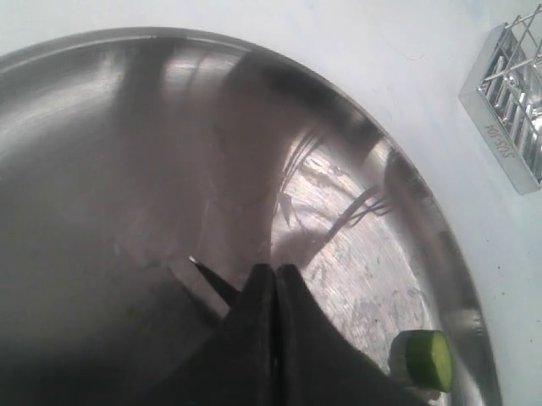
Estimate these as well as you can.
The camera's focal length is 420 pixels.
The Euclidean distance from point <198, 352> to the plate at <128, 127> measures 88 mm.
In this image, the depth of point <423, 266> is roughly 216 mm.
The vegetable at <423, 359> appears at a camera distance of 184 mm.
